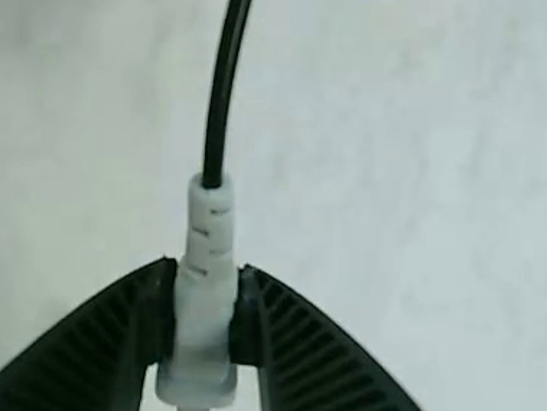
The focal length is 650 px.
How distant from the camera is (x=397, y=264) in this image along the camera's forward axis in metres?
0.258

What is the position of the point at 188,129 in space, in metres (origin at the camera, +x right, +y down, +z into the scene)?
(-0.031, -0.028, 0.236)

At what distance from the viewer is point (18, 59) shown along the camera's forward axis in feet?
0.733

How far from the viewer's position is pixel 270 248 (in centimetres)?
25.1

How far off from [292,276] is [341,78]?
0.252ft

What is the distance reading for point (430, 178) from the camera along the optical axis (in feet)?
0.823

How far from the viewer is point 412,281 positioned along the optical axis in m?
0.261

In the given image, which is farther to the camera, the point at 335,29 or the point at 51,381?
the point at 335,29

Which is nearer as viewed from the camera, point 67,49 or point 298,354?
point 298,354

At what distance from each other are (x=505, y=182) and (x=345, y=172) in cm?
6.0

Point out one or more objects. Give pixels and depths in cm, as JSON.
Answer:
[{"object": "white two-prong plug", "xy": [199, 341], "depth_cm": 12.4}]

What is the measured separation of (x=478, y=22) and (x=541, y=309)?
114mm

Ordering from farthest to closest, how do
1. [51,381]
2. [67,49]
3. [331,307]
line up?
[331,307], [67,49], [51,381]

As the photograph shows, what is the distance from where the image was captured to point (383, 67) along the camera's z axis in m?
0.238

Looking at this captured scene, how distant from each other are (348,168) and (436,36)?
0.055 meters

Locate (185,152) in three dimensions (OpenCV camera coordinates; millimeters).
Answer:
(-32, -20, 238)

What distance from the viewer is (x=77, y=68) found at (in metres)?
0.226

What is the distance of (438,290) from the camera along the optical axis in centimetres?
26.3
